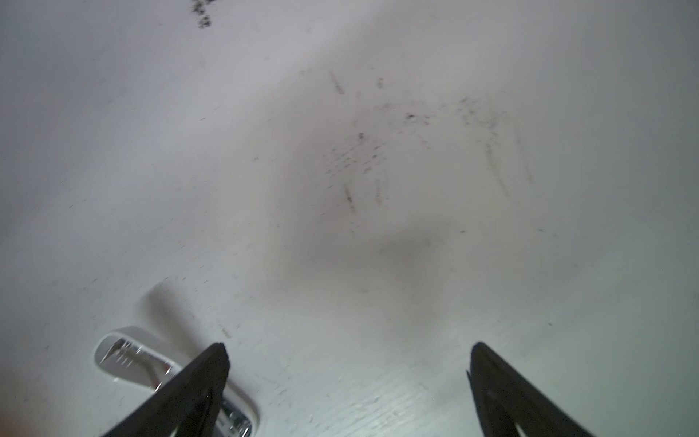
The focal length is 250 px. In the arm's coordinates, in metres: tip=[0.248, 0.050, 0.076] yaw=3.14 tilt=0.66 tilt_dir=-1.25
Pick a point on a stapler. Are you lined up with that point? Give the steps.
Stapler: pixel (125, 355)
Going straight down, the gripper lands at: (371, 313)
Gap right in the picture ~ -0.153 m
Gap up in the picture ~ -0.023 m
Picture right, in the arm's axes = (cos(yaw), sin(yaw)) = (cos(3.14), sin(3.14)) = (-1.000, 0.002)
Picture up, in the arm's axes = (-sin(yaw), cos(yaw)) = (-0.002, -1.000)
Move = gap right * picture right + gap up * picture up = -0.153 * (-1.000, 0.002) + (-0.023) * (-0.002, -1.000) = (0.153, 0.023) m
New position = tip + move = (0.248, 0.050) + (0.153, 0.023) = (0.401, 0.073) m
Length of the move = sqrt(0.153**2 + 0.023**2) = 0.155 m
Lined up (within 0.02 m)? 0.155 >= 0.02, so no
